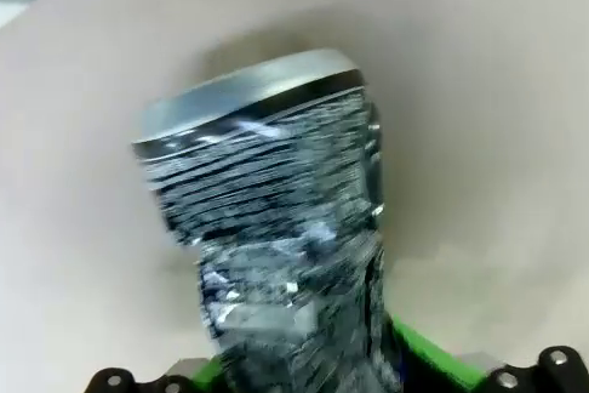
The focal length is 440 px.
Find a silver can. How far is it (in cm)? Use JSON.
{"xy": [281, 282], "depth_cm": 9.2}
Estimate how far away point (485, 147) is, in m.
0.127
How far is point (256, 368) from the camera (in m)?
0.099
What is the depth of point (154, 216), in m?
0.139
